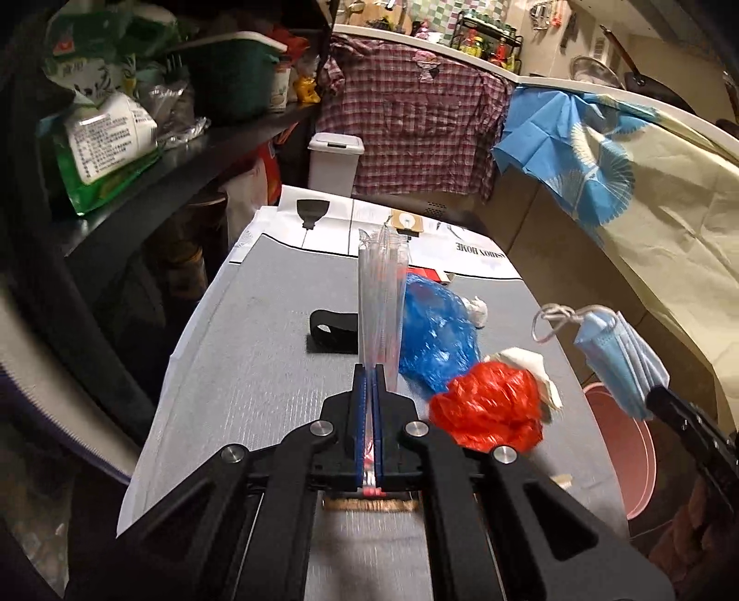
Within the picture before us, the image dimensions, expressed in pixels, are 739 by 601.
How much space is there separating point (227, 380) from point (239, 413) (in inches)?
1.25

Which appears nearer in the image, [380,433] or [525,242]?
[380,433]

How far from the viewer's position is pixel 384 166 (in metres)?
1.11

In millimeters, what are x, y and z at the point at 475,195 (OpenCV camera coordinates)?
(509, -513, 1246)

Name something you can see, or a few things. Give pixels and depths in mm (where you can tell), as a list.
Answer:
- table (259, 352): 248 mm
- clear plastic sleeve (381, 296)

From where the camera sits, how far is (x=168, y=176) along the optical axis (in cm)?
18.3

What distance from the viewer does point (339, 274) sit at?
36.8cm

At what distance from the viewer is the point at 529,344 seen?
0.33 meters

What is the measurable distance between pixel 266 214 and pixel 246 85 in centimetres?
23.7

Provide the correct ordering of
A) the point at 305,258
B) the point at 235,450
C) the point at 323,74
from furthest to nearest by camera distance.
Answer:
the point at 323,74
the point at 305,258
the point at 235,450

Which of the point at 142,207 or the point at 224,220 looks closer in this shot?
the point at 142,207

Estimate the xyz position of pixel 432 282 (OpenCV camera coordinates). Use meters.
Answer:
(0.056, -0.017, 0.255)

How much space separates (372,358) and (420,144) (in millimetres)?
1168

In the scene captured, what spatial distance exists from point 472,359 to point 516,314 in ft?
0.56

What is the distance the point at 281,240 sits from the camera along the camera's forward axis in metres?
0.39

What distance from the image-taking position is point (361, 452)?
0.07 meters

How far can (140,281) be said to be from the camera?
0.33 m

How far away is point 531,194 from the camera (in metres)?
0.85
